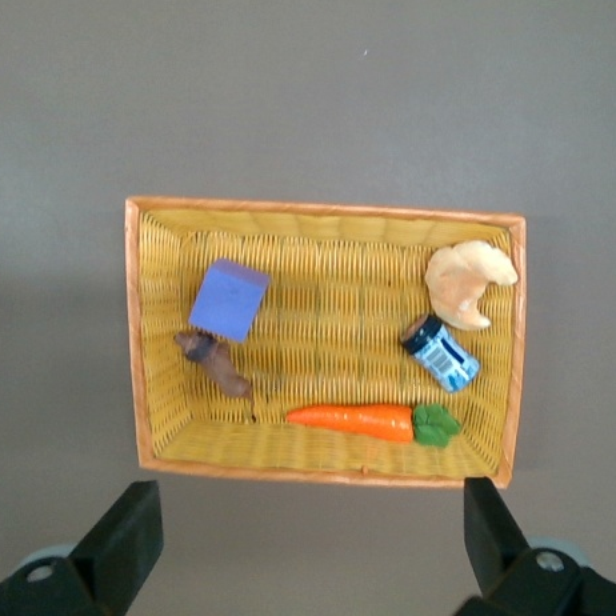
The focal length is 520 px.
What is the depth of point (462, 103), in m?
0.547
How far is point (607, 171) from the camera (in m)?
0.555
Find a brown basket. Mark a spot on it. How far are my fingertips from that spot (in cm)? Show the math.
Where the fingertips would meet: pixel (314, 486), depth: about 16.4 cm
Brown basket: pixel (343, 266), depth: about 56.6 cm
Ahead = object depth - fingertip depth = 56.6 - 16.4 = 40.2 cm
Right of the fingertips: about 0.5 cm
Down from the fingertips: about -9.5 cm
Straight-line distance = sqrt(ahead^2 + right^2 + down^2) = sqrt(40.2^2 + 0.5^2 + (-9.5)^2) = 41.3 cm
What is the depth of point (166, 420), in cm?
55.5
